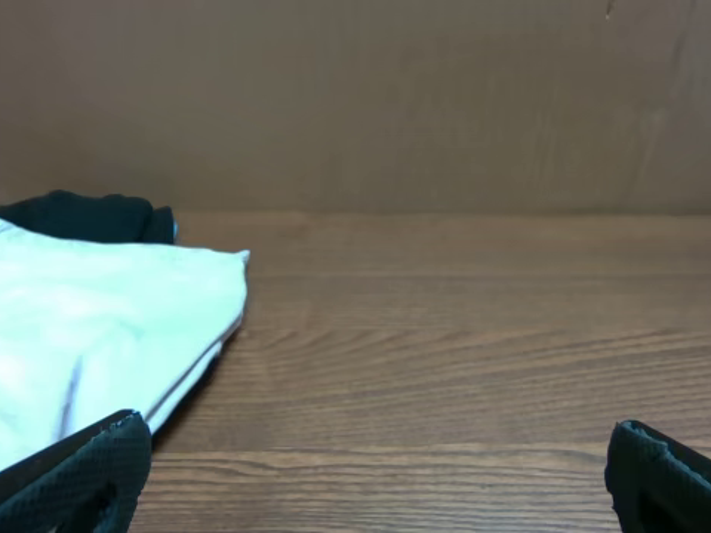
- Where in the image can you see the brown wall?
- (425, 104)
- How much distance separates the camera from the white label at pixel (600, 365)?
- I don't see a white label.
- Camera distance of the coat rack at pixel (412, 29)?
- This photo doesn't show any coat rack.
